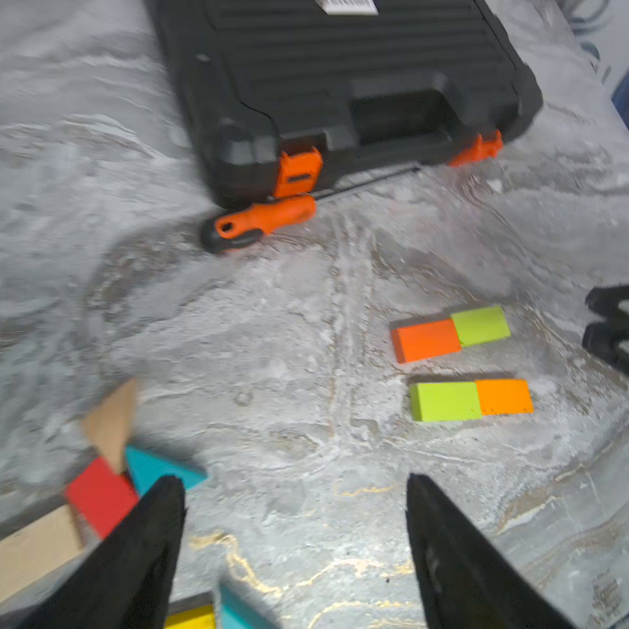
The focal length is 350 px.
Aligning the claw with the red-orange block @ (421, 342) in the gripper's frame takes 11.1 cm right and 8.7 cm down.
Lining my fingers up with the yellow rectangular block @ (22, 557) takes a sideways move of 16.3 cm left.
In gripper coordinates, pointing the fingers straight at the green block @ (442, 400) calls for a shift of 12.5 cm right and 12.3 cm down.
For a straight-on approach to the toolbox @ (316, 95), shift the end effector 1.6 cm right and 9.6 cm up.
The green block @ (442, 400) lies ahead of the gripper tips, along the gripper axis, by 17.0 cm.
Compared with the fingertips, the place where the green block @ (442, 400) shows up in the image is higher.
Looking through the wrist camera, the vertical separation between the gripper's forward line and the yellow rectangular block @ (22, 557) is 13.6 cm down.
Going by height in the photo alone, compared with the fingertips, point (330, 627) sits lower.
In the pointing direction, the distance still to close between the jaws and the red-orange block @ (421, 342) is 20.1 cm.
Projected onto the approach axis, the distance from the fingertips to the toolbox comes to 26.4 cm.
